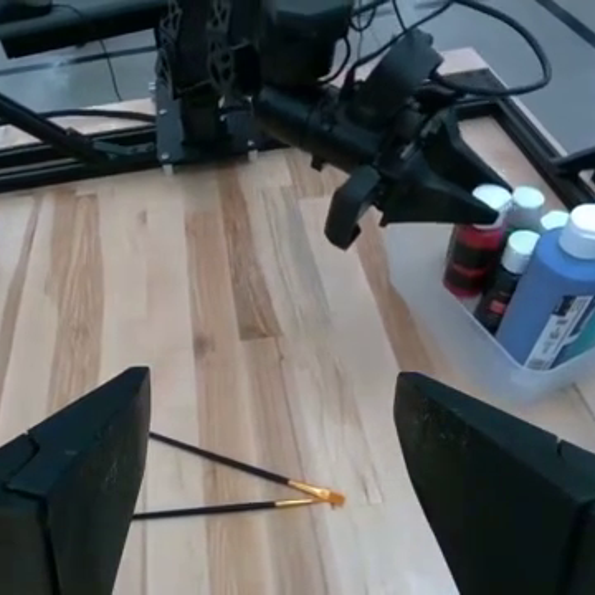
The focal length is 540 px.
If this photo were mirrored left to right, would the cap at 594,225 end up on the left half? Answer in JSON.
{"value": "yes"}
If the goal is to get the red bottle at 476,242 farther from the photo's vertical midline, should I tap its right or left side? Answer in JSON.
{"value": "left"}
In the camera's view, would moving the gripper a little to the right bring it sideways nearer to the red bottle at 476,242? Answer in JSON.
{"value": "yes"}
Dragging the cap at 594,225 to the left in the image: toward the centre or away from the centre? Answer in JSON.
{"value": "toward the centre"}
